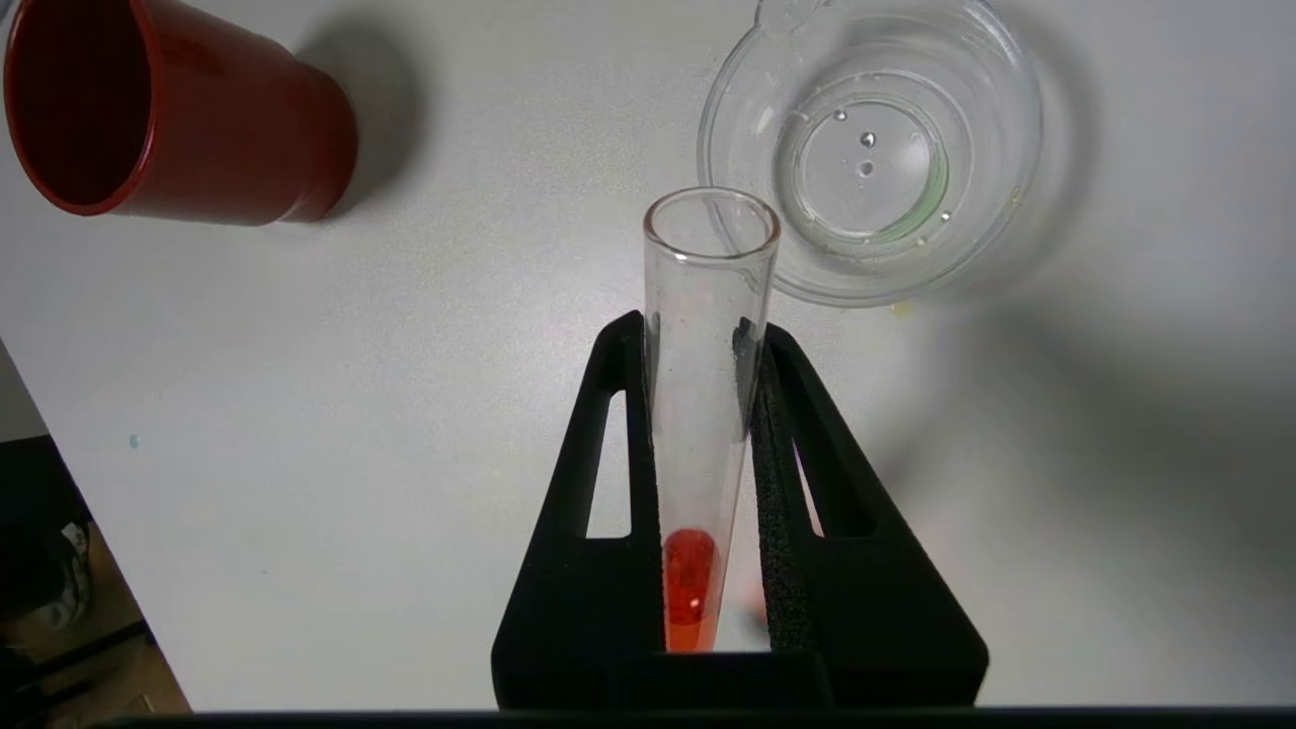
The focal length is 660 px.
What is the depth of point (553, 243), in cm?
26.1
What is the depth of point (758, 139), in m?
0.228
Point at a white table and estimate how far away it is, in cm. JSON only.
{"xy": [305, 406], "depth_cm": 31.8}
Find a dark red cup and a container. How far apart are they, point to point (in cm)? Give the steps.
Dark red cup: at (172, 111), depth ≈ 20.9 cm
Container: at (1013, 182), depth ≈ 20.0 cm
Gap in the image plane ≈ 26.7 cm
Depth gap = 20.9 − 20.0 = 0.9 cm
Straight-line distance = √(gap in the image plane² + depth gap²) = √(26.7² + 0.9²) = 26.7 cm
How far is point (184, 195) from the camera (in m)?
0.232
